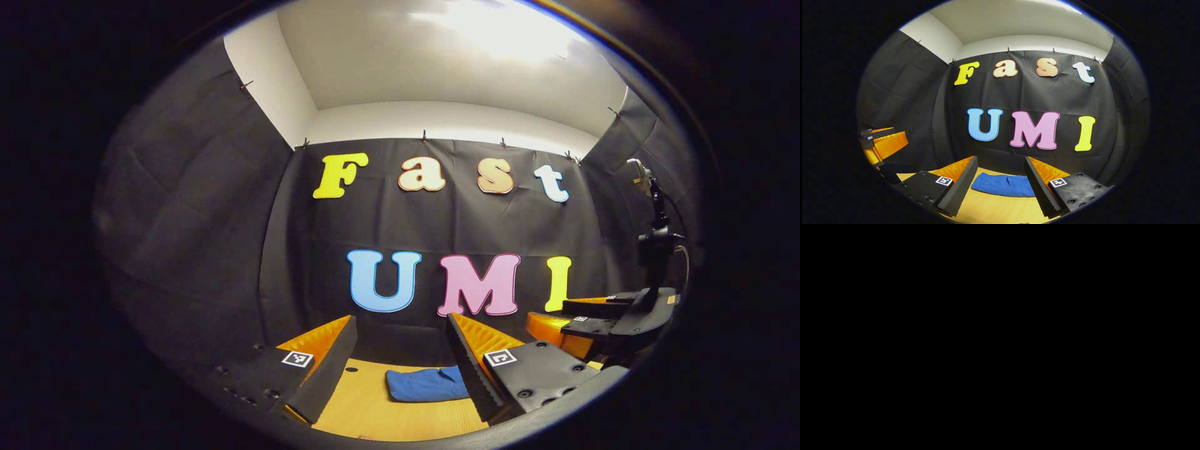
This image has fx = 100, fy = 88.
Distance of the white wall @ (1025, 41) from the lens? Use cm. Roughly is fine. Depth: 101 centimeters.
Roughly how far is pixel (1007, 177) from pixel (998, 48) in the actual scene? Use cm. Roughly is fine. ~171 centimeters
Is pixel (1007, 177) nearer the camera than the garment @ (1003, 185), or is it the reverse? The closer one is the garment @ (1003, 185).
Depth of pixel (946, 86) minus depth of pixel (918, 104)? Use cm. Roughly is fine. by 20 centimeters
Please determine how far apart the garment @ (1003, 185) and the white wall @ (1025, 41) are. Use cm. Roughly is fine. It comes to 179 centimeters.
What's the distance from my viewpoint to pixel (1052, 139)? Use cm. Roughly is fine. Somewhere near 63 centimeters.
